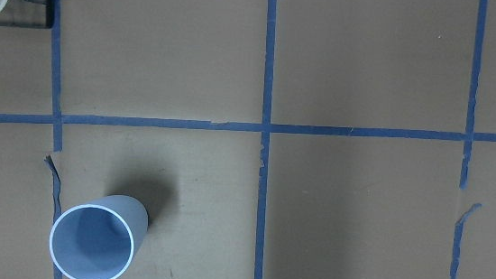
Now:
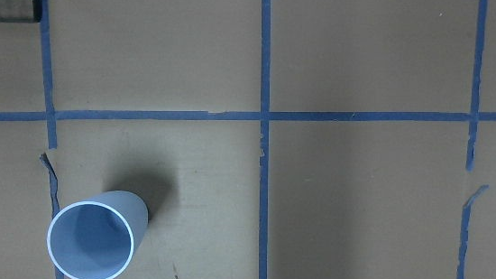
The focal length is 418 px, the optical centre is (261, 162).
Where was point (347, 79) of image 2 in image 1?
[347, 95]
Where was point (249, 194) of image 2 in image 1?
[247, 203]
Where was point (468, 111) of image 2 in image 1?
[463, 131]
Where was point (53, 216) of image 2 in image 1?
[56, 217]
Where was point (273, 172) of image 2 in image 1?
[272, 183]
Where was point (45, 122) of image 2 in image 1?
[52, 125]
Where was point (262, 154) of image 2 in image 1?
[262, 165]
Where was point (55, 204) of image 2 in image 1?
[57, 206]
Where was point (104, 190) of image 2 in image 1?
[106, 194]
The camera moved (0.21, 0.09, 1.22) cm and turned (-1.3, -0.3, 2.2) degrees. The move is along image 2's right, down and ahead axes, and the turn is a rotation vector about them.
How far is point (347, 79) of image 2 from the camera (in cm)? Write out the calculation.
Match in image 1: (347, 95)
Lens distortion: small
With the camera's turn undone = (347, 95) rotated by (1.3, 0.3, -2.2) degrees = (347, 82)
Shift in y = 82 - 79 = 3 px, too small to triangulate
Depth by eye ~ 47.0 cm
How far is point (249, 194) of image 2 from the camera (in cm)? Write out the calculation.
Match in image 1: (247, 203)
Lens distortion: small
With the camera's turn undone = (247, 203) rotated by (1.3, 0.3, -2.2) degrees = (251, 194)
Shift in x = 251 - 249 = 2 px, too small to triangulate
Depth by eye ~ 48.6 cm
